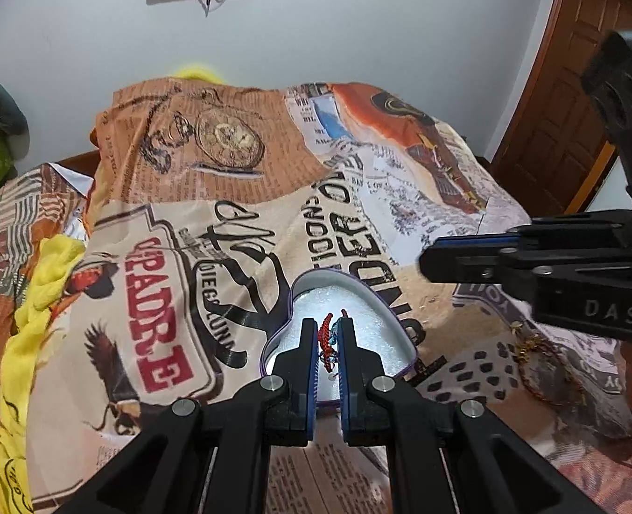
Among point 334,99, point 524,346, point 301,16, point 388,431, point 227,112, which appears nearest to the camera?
point 388,431

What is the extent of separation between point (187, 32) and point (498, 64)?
1.83 meters

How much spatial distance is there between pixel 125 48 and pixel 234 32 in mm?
474

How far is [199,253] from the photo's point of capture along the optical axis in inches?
10.03

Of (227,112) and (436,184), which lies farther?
(227,112)

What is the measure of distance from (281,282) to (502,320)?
182 mm

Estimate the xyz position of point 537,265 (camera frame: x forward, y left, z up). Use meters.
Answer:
(0.082, -0.081, -0.003)

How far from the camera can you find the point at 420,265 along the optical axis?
0.459ft

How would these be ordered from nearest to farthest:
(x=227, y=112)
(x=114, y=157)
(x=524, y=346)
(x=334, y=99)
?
(x=524, y=346) → (x=114, y=157) → (x=227, y=112) → (x=334, y=99)

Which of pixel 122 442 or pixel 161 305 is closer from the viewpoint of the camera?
pixel 122 442

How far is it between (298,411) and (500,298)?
21.0 cm

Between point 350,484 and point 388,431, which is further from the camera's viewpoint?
point 350,484

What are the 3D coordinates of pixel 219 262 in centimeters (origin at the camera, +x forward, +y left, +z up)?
(23.1, 8.1, -0.5)

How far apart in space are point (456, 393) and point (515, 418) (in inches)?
1.93

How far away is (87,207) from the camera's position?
0.39 metres

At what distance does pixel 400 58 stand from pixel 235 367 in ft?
5.12

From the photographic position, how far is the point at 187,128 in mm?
384

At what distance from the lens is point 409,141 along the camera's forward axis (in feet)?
1.78

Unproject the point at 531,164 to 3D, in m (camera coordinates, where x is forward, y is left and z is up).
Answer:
(1.482, -1.468, 0.638)

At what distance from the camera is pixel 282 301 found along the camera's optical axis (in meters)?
0.23

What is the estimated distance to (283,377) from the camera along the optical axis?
84mm

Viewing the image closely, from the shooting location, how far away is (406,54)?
116.7cm

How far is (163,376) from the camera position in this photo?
16.0cm
